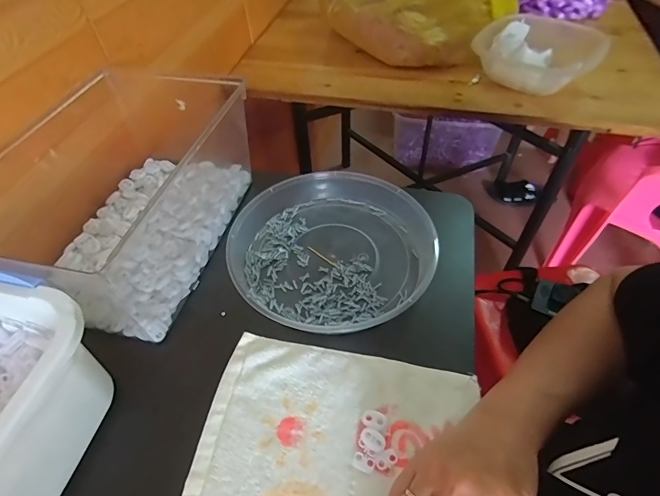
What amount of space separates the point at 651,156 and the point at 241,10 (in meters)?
1.326

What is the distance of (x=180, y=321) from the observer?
0.426 m

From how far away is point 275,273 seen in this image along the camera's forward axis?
45.7 centimetres

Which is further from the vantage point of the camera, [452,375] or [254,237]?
[254,237]

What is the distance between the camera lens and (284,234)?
0.494m

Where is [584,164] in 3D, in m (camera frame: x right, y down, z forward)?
(0.918, -0.303, 1.403)

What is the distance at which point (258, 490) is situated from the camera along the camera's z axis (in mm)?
314

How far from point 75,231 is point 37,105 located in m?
0.155

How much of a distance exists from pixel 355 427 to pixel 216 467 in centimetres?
12.2

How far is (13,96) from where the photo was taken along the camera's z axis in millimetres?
403

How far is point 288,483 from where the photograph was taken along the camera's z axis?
317 mm

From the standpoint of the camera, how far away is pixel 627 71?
2.526 feet

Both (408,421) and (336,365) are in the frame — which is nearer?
(408,421)

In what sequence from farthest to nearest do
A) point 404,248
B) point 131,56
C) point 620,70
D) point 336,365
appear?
point 620,70 → point 131,56 → point 404,248 → point 336,365

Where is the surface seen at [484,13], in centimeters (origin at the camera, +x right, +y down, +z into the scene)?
(32.1, -48.6, 80.6)

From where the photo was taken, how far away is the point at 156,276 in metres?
0.432

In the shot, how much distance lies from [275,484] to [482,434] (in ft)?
0.556

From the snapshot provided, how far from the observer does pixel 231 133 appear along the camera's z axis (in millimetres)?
515

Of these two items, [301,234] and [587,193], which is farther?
[587,193]

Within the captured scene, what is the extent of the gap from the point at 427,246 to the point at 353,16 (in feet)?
1.922

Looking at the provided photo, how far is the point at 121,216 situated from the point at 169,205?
63 mm

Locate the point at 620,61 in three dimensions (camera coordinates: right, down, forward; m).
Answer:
(0.578, -0.371, 0.775)

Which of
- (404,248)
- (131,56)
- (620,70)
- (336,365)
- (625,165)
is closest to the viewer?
(336,365)
